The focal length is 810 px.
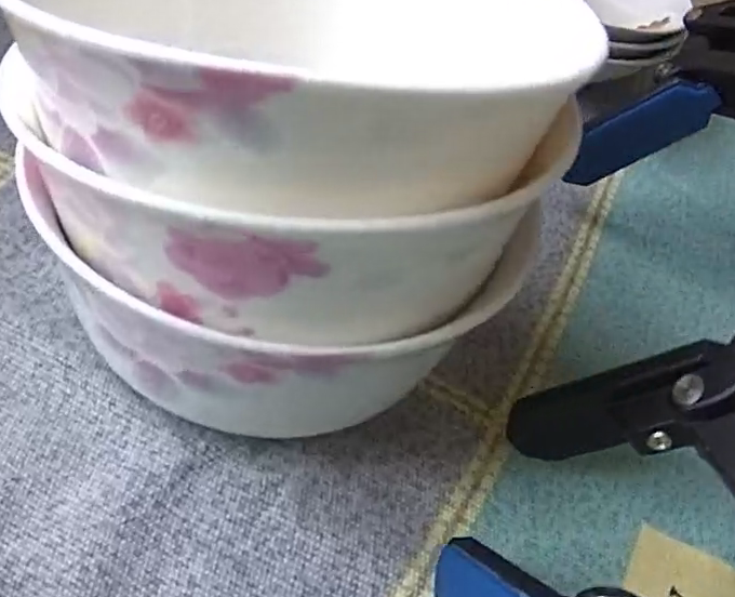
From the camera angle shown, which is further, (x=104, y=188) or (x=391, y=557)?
(x=391, y=557)

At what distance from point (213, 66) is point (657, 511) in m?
0.153

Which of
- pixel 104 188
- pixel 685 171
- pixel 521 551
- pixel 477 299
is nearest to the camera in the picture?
pixel 104 188

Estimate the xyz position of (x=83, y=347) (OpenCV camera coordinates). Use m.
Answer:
(-0.065, 0.011, 0.176)

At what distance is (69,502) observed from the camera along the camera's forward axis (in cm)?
15.0

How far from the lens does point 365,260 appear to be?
0.114 m

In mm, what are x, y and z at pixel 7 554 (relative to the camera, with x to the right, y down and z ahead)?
(-68, 50, 139)

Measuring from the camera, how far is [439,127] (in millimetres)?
101

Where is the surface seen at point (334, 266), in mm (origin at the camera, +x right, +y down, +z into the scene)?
(-5, -5, 115)

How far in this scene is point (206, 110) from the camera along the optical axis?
0.097 m

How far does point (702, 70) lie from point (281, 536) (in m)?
0.170

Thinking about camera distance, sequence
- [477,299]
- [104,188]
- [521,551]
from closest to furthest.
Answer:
[104,188]
[477,299]
[521,551]

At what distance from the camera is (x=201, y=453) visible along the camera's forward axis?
0.165m

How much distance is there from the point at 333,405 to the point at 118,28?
0.089 metres

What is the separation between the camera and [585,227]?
0.852 feet

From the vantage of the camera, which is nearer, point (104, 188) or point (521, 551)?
point (104, 188)

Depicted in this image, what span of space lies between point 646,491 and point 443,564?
0.077m

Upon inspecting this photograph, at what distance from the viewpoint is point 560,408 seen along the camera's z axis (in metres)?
0.172

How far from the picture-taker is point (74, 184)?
0.113m

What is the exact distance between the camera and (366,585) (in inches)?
6.05

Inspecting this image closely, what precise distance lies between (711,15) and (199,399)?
0.642 ft

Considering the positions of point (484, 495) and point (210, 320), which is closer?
point (210, 320)

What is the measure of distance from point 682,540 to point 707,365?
6.0 cm
